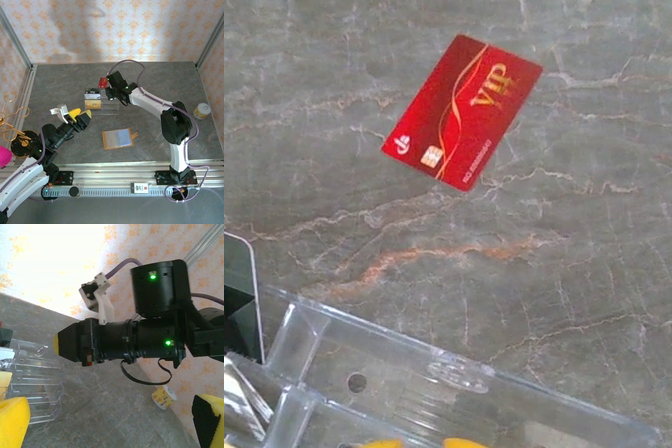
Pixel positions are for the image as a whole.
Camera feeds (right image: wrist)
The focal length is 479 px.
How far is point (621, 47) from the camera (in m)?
0.256
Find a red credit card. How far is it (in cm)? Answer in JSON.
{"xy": [463, 111], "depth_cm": 25.5}
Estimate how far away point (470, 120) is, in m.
0.253
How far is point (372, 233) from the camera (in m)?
0.242
